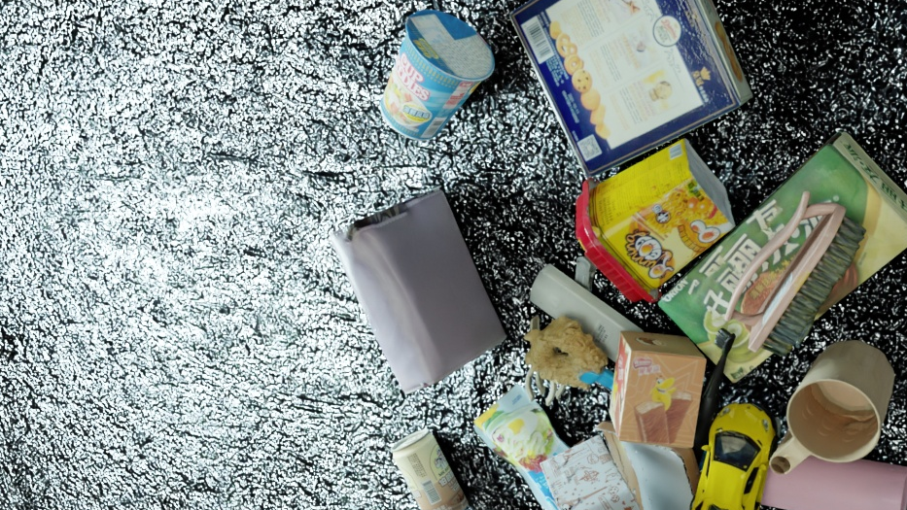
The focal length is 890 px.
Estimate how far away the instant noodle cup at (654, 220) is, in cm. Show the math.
Endpoints: (594, 265), (704, 162)
Physical span ≈ 14.5 cm
Apparent span = √((704 - 594)² + (265 - 162)²) = 151 px
Depth = focal length × physical span / apparent span = 890 × 14.5 / 151 = 85.5 cm
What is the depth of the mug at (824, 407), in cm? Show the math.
Endpoints: (880, 351), (775, 471)
Physical span ≈ 15.4 cm
Apparent span = √((880 - 775)² + (471 - 351)²) = 159 px
Depth = focal length × physical span / apparent span = 890 × 15.4 / 159 = 86.2 cm
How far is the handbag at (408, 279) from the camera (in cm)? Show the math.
Endpoints: (383, 210), (454, 371)
Physical span ≈ 19.9 cm
Apparent span = √((454 - 383)² + (371 - 210)²) = 176 px
Depth = focal length × physical span / apparent span = 890 × 19.9 / 176 = 100.6 cm
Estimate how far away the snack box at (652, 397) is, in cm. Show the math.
Endpoints: (664, 334), (649, 444)
Physical span ≈ 11.4 cm
Apparent span = √((664 - 649)² + (444 - 334)²) = 111 px
Depth = focal length × physical span / apparent span = 890 × 11.4 / 111 = 91.4 cm
